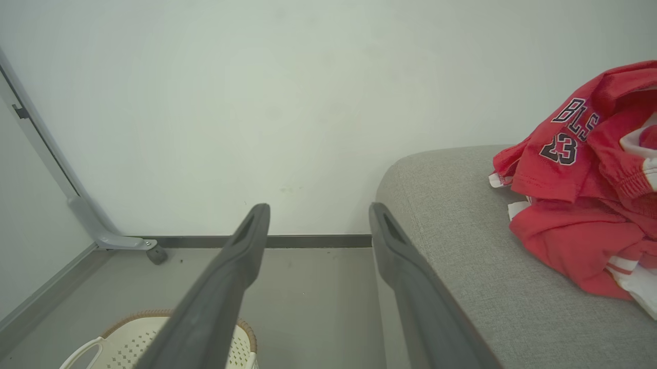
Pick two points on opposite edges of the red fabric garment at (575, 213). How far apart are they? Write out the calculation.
Real size ≈ 16.8 cm
Opposite edges: (575, 91), (575, 282)
Size in the image = 282 - 91 = 191 px
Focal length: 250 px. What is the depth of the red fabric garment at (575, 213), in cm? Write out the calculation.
Depth = focal length · real size / size in the image = 250 · 16.8 / 191 = 22.0 cm
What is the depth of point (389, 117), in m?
0.547
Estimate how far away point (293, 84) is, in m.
0.528
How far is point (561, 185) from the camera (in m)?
0.223
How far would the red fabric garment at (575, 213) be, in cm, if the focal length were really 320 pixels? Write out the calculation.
Depth = focal length · real size / size in the image = 320 · 16.8 / 191 = 28.1 cm
